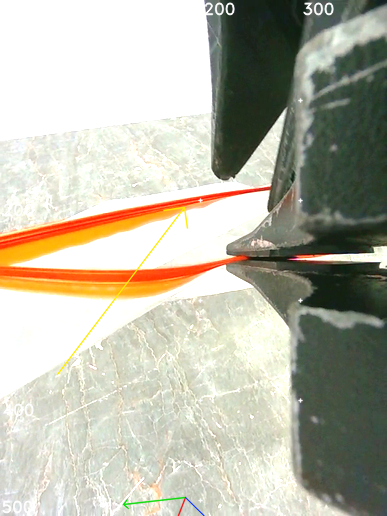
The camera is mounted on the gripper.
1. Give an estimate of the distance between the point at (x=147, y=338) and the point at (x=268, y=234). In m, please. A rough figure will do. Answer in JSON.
{"answer_m": 0.24}
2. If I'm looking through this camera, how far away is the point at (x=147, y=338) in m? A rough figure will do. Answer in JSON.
{"answer_m": 0.31}
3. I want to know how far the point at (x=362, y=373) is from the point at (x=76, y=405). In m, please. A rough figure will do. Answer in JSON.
{"answer_m": 0.29}
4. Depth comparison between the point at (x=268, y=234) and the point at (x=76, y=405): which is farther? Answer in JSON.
{"answer": "point at (x=76, y=405)"}
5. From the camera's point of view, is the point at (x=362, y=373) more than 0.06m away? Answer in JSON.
{"answer": false}
